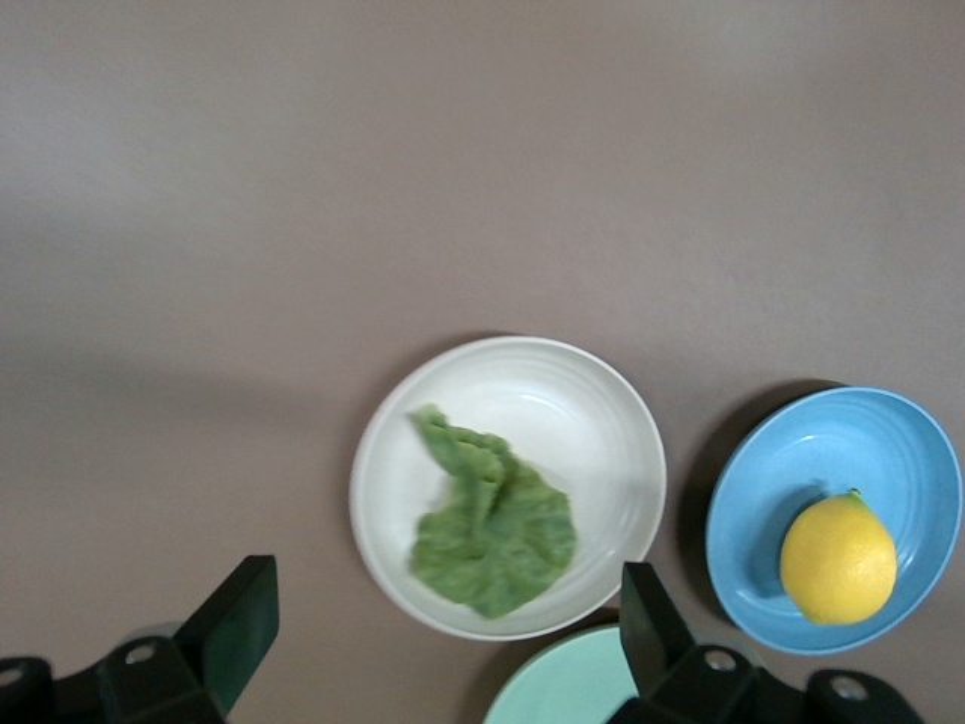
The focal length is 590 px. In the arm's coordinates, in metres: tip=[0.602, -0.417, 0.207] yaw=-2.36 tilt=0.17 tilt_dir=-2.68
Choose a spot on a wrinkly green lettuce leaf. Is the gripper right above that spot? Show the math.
Wrinkly green lettuce leaf: pixel (501, 542)
Going straight down, the gripper lands at: (419, 426)
Gap right in the picture ~ 0.048 m
Gap up in the picture ~ -0.076 m
Picture right, in the arm's axes = (cos(yaw), sin(yaw)) = (cos(-2.36), sin(-2.36)) = (-0.710, -0.704)
Picture up, in the arm's axes = (-sin(yaw), cos(yaw)) = (0.704, -0.710)
Move = gap right * picture right + gap up * picture up = 0.048 * (-0.710, -0.704) + (-0.076) * (0.704, -0.710) = (-0.088, 0.020) m
New position = tip + move = (0.602, -0.417) + (-0.088, 0.020) = (0.514, -0.397) m
Distance to move = sqrt((-0.088)**2 + 0.020**2) = 0.090 m
Lined up (within 0.02 m)? 0.090 >= 0.02, so no
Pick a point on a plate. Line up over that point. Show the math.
Plate: pixel (564, 408)
Going straight down, the gripper lands at: (419, 426)
Gap right in the picture ~ 0.093 m
Gap up in the picture ~ 0.007 m
Picture right, in the arm's axes = (cos(yaw), sin(yaw)) = (cos(-2.36), sin(-2.36)) = (-0.710, -0.704)
Picture up, in the arm's axes = (-sin(yaw), cos(yaw)) = (0.704, -0.710)
Move = gap right * picture right + gap up * picture up = 0.093 * (-0.710, -0.704) + 0.007 * (0.704, -0.710) = (-0.061, -0.070) m
New position = tip + move = (0.602, -0.417) + (-0.061, -0.070) = (0.541, -0.487) m
Distance to move = sqrt((-0.061)**2 + (-0.070)**2) = 0.093 m
Lined up to begin with (within 0.02 m)? 0.093 >= 0.02, so no
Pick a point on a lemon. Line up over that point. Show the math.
Lemon: pixel (839, 558)
Going straight down, the gripper lands at: (419, 426)
Gap right in the picture ~ 0.261 m
Gap up in the picture ~ -0.092 m
Picture right, in the arm's axes = (cos(yaw), sin(yaw)) = (cos(-2.36), sin(-2.36)) = (-0.710, -0.704)
Picture up, in the arm's axes = (-sin(yaw), cos(yaw)) = (0.704, -0.710)
Move = gap right * picture right + gap up * picture up = 0.261 * (-0.710, -0.704) + (-0.092) * (0.704, -0.710) = (-0.250, -0.118) m
New position = tip + move = (0.602, -0.417) + (-0.250, -0.118) = (0.352, -0.535) m
Distance to move = sqrt((-0.250)**2 + (-0.118)**2) = 0.276 m
Lined up to begin with (within 0.02 m)? 0.276 >= 0.02, so no
